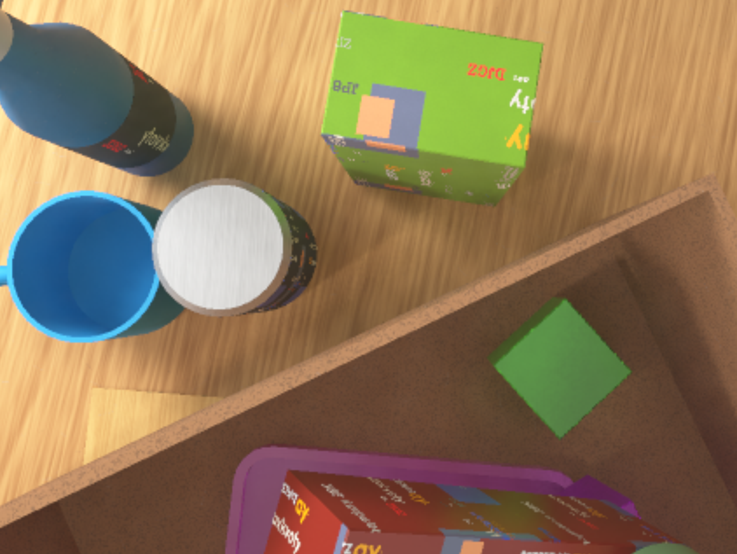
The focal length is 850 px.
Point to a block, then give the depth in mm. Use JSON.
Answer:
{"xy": [559, 366], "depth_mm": 491}

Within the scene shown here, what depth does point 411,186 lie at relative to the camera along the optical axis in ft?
1.704

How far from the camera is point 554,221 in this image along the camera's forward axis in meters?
0.555

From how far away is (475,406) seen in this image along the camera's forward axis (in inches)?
21.73

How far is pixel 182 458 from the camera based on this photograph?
1.856 feet

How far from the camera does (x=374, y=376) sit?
1.828 ft

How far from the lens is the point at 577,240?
13.18 inches

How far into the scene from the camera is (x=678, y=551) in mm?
381

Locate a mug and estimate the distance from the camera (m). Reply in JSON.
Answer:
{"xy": [86, 270], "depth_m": 0.573}

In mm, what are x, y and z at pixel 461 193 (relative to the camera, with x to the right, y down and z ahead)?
(58, -52, 511)

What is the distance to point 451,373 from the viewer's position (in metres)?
0.554

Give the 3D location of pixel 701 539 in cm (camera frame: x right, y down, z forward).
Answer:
(21.6, 16.9, 54.0)

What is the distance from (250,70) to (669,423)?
14.30 inches

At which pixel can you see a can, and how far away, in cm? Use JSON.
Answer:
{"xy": [233, 249], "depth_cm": 45.9}
